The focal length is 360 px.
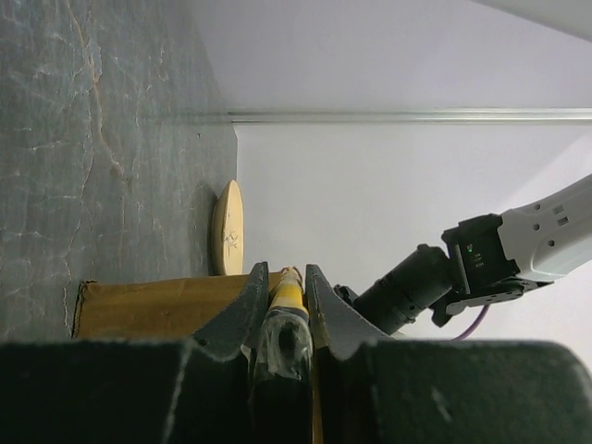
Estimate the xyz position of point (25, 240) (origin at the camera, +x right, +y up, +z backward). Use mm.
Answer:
(-133, -9, -177)

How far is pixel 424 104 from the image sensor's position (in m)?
0.83

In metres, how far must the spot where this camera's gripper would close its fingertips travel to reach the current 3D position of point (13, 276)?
0.13

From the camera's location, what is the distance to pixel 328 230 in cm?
83.6

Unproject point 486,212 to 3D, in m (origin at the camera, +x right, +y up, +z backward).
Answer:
(0.449, 0.025, -0.843)

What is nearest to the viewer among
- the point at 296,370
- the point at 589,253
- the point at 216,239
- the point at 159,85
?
the point at 296,370

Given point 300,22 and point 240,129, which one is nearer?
point 300,22

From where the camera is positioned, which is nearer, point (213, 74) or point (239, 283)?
point (239, 283)

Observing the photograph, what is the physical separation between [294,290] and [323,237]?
72.1 cm

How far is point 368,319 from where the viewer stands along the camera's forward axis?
407mm

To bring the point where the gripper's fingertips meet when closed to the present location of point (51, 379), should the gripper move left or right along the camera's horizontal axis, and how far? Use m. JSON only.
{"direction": "left", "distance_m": 0.020}

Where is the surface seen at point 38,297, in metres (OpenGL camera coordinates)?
(-0.133, -0.039, -0.186)

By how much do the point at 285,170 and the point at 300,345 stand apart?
2.616 ft

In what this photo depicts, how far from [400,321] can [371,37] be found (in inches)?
19.06

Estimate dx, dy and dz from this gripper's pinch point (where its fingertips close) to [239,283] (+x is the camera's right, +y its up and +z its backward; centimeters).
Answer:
(-3.2, -1.7, -7.6)

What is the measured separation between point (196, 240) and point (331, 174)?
17.92 inches

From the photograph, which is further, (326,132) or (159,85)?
(326,132)

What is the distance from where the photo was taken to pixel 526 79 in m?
0.74

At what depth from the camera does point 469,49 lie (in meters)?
0.65

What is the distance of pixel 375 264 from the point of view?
0.82m

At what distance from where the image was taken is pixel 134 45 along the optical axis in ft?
0.98

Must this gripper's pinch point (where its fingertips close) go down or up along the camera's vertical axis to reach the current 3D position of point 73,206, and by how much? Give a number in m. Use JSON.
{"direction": "up", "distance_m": 0.030}

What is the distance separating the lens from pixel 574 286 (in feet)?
2.65

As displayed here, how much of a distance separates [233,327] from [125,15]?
298 mm

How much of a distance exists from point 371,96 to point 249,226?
0.40 m

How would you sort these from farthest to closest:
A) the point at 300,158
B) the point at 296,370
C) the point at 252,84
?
the point at 300,158 > the point at 252,84 > the point at 296,370

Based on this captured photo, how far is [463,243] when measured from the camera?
369mm
